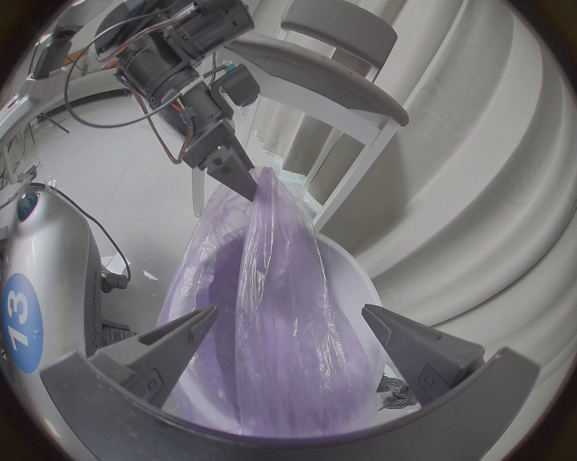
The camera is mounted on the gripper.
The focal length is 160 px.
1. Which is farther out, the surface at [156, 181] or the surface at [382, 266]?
The surface at [156, 181].
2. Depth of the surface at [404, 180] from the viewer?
About 12.8 inches.
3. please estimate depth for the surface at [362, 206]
About 16.5 inches.
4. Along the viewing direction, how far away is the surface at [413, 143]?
About 10.5 inches.
